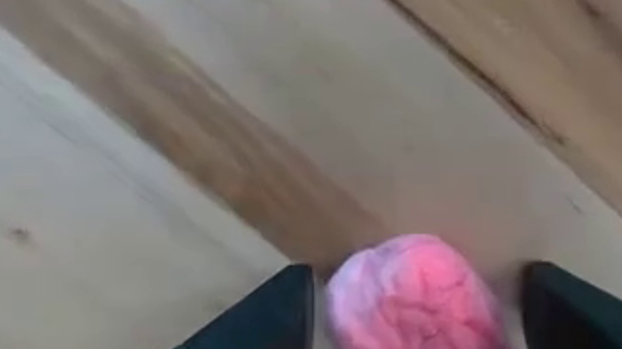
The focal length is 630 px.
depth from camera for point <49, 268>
11.3 cm
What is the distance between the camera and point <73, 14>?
9.9 cm
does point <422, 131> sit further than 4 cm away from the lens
yes
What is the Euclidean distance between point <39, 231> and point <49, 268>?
0.7 cm
